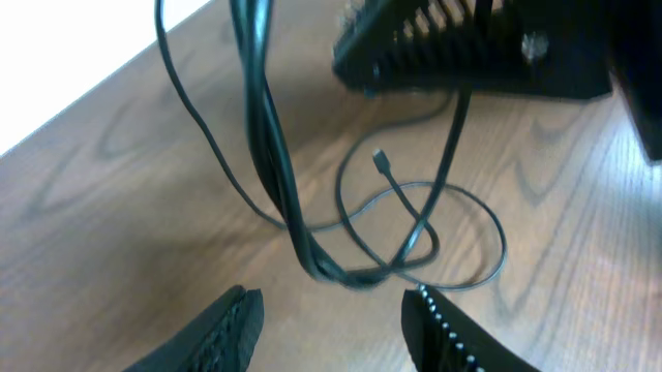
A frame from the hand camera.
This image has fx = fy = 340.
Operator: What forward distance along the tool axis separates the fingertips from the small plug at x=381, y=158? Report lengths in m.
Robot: About 0.309 m along the axis.
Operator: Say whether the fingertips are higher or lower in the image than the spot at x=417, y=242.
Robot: In the image, the fingertips appear lower than the spot at x=417, y=242.
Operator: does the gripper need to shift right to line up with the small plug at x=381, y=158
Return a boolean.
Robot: true
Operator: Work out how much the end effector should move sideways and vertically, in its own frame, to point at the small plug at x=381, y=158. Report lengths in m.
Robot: It's 0.057 m right and 0.077 m down in the gripper's frame.
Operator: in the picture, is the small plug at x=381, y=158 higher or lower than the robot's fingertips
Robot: The small plug at x=381, y=158 is higher in the picture.
